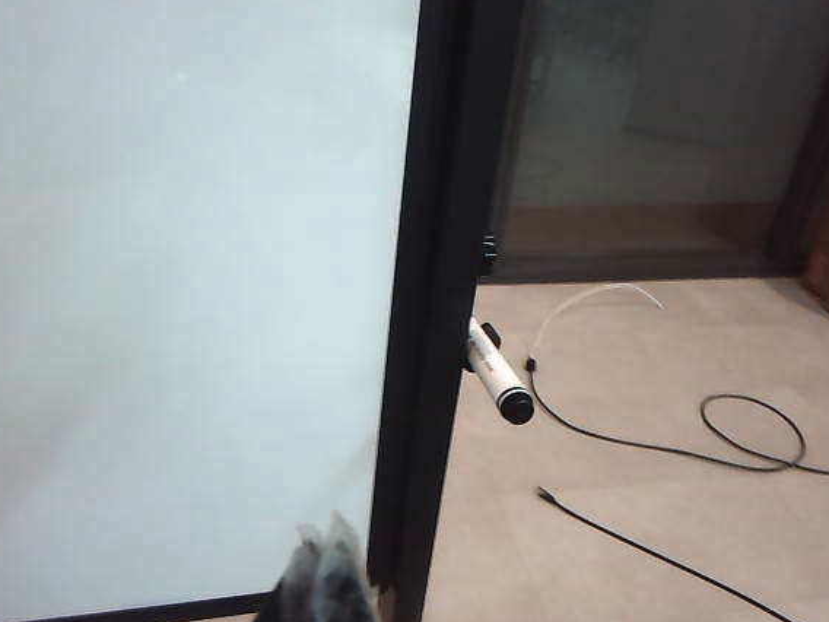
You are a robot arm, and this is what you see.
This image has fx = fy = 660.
Looking down from my wrist, is the white pen at column 496, row 373 off to my left? Write 1 for yes and 0 for no. 0
How far past the fingertips, in the pointing direction, is the white pen at column 496, row 373? Counting only the direction the gripper points, the white pen at column 496, row 373 is ahead of the jaw tips by 17.7 cm.
